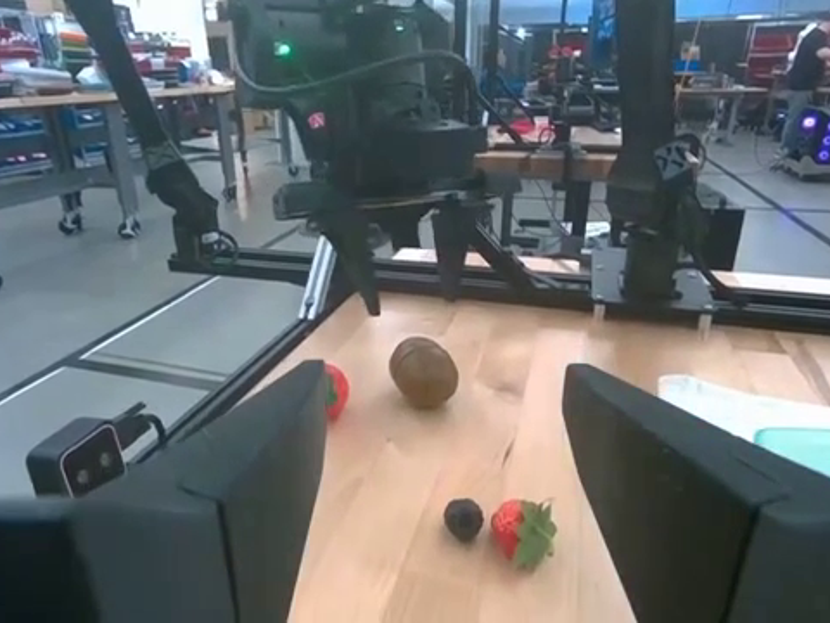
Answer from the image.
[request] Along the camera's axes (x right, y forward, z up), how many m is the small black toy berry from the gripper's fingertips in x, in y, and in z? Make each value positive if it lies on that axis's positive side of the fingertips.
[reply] [0.032, 0.219, -0.107]
